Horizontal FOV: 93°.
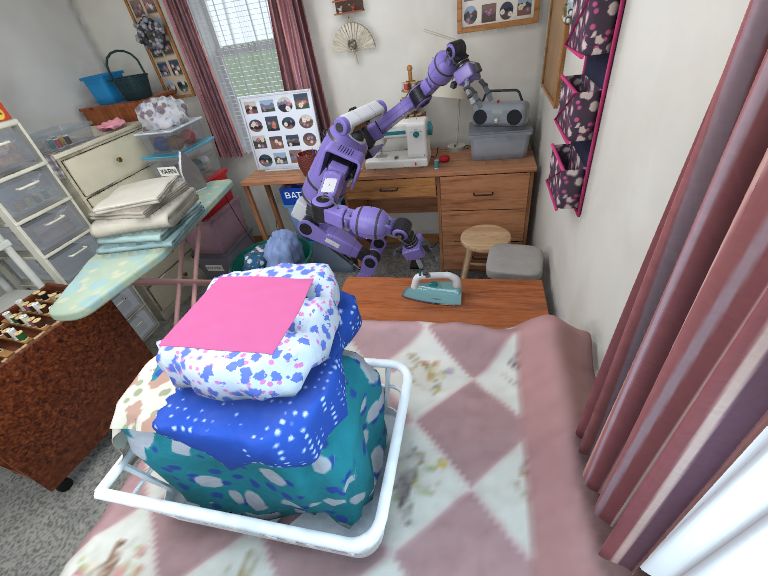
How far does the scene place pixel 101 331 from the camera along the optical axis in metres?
1.795

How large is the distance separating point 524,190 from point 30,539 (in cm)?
295.0

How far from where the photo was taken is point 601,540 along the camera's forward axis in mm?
684

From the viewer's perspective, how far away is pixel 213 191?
7.332ft

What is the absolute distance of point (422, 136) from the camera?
2.189 metres

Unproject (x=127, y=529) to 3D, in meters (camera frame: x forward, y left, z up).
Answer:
(0.883, 0.618, -0.581)

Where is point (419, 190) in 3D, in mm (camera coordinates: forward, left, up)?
(2299, -223, 611)

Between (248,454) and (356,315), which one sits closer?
(248,454)

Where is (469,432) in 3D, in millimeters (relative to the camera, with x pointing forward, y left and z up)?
(958, -223, -378)

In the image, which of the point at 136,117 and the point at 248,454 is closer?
the point at 248,454

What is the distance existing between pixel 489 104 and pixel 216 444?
2.234 metres

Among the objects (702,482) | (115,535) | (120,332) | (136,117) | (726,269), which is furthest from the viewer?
(136,117)

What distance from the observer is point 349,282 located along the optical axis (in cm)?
189.1

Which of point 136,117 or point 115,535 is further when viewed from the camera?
point 136,117

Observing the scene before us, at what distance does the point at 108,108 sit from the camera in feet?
8.099

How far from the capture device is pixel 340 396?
0.567 m

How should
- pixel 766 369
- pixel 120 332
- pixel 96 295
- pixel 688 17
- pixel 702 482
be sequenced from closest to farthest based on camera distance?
pixel 766 369 → pixel 702 482 → pixel 688 17 → pixel 96 295 → pixel 120 332

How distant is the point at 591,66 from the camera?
3.824 ft

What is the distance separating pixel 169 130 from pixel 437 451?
7.958ft

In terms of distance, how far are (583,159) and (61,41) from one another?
10.760 ft

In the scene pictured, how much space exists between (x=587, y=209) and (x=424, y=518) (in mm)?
1034

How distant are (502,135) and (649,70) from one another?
140.9 cm

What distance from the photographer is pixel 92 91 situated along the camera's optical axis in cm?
246.0
